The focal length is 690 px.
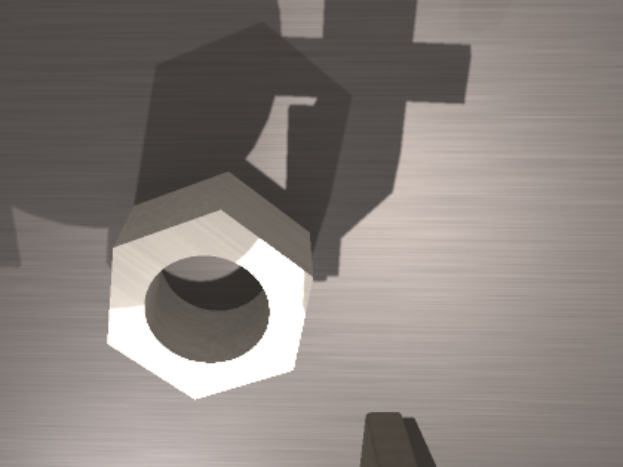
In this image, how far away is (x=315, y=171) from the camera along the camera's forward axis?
0.145 metres

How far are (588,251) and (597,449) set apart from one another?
0.058 metres

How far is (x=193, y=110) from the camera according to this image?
0.139 metres

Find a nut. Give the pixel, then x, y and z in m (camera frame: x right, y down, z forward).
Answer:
(189, 329), at (-0.027, 0.021, 0.149)

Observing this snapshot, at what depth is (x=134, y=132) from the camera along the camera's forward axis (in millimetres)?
140

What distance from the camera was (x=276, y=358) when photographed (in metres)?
0.141

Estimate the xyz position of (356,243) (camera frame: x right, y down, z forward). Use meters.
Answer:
(0.010, 0.002, 0.153)

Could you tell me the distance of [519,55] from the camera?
13.7 centimetres

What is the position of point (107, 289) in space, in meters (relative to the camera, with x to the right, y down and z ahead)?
(-0.047, 0.013, 0.156)

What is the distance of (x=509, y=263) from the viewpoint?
0.156 m

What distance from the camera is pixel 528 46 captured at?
136mm

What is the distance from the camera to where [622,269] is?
0.518 ft
